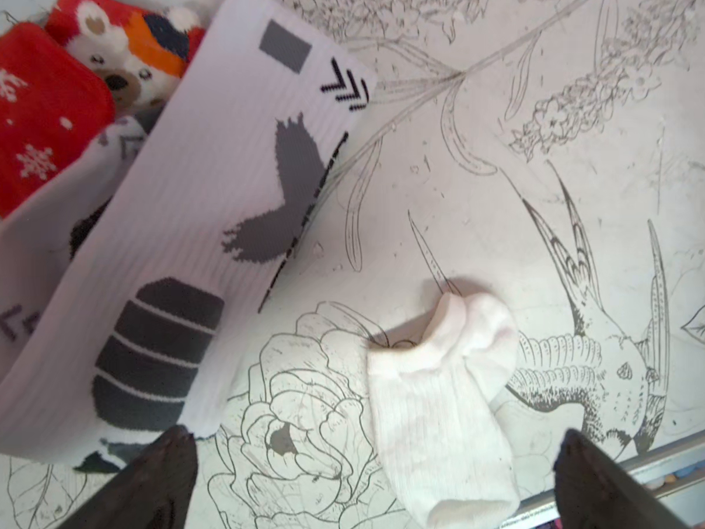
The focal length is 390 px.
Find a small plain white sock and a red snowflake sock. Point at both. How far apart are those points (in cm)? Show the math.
Small plain white sock: at (441, 412), depth ≈ 19.0 cm
Red snowflake sock: at (29, 116), depth ≈ 17.6 cm
Gap in the image plane ≈ 22.8 cm
Depth gap = 19.0 − 17.6 = 1.4 cm
Total distance = √(gap in the image plane² + depth gap²) = √(22.8² + 1.4²) = 22.8 cm
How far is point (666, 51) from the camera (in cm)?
21.1
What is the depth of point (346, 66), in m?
0.192
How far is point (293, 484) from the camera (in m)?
0.208
